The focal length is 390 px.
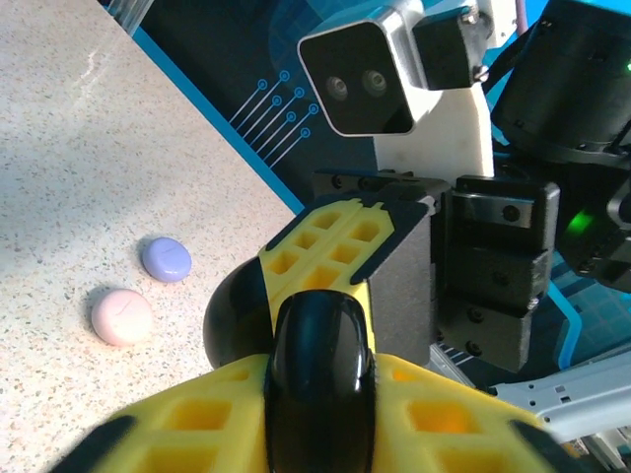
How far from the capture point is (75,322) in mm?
302

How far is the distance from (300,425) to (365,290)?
45 millimetres

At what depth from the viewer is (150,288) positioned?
0.370 m

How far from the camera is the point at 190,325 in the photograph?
379 mm

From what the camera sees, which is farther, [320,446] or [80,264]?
[80,264]

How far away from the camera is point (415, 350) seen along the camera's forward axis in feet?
0.429

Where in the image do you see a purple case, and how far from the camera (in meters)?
(167, 260), 0.379 meters

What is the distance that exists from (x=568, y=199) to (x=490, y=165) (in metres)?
0.094

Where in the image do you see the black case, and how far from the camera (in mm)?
(320, 345), 73 mm

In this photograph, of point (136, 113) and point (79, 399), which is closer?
point (79, 399)

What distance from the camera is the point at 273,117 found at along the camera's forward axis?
679 millimetres

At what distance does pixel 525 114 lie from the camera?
0.580 ft

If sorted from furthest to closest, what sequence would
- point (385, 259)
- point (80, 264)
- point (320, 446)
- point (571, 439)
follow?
point (571, 439) > point (80, 264) > point (385, 259) > point (320, 446)

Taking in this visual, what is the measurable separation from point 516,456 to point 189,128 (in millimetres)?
608

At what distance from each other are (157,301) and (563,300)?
671mm

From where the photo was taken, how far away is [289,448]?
0.070 metres

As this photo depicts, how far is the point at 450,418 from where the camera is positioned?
0.067 m

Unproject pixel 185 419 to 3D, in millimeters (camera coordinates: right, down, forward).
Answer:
(-23, 32, 67)

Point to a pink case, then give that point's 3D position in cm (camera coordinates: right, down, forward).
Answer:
(121, 315), at (-15.8, 6.5, 31.1)

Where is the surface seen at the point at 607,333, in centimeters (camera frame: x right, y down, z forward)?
(52.1, 17.4, 67.6)
